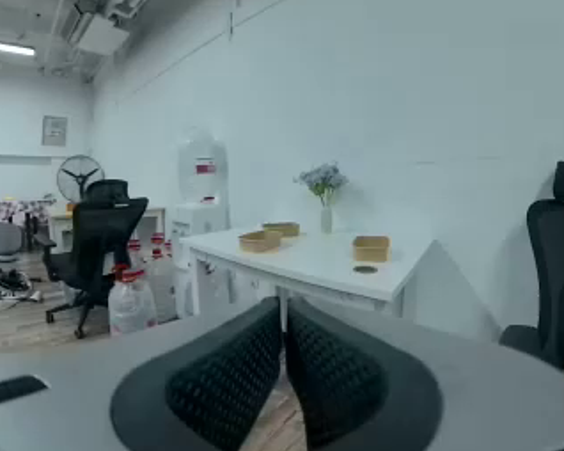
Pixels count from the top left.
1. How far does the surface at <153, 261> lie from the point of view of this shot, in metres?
It's roughly 1.903 m from the lens.
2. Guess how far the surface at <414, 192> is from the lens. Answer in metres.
About 1.081 m from the camera.
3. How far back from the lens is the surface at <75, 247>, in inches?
Approximately 57.4 in.
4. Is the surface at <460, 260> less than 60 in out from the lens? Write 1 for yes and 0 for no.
1
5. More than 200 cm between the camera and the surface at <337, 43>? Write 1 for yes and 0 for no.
0
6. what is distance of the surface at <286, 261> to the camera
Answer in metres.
Close to 0.865 m.
